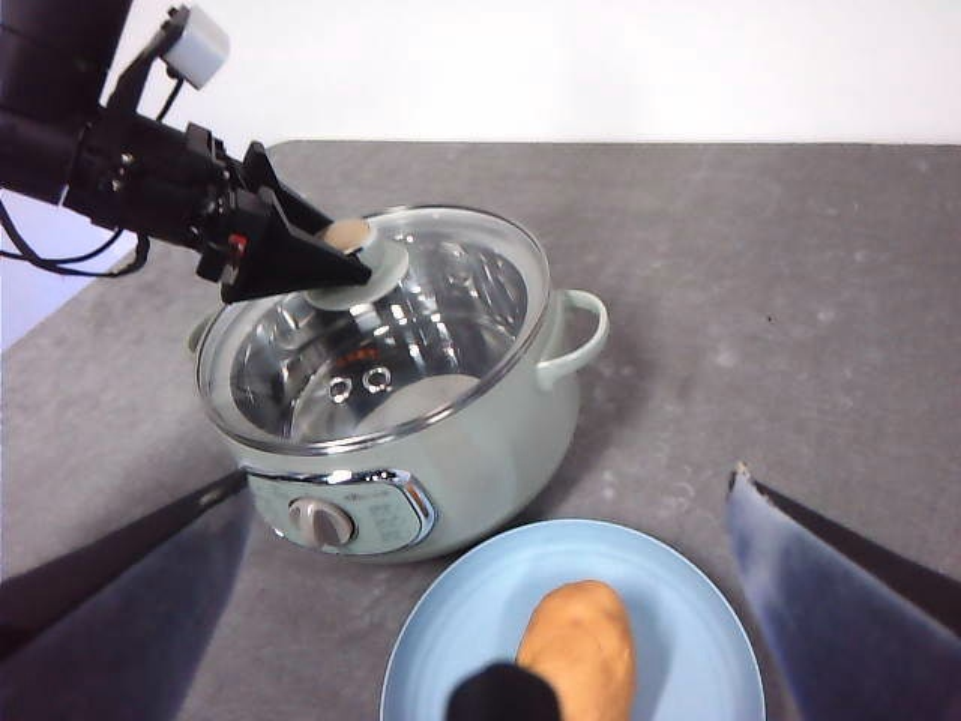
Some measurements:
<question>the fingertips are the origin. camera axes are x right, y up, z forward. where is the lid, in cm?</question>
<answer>-14.2, 1.4, 37.9</answer>
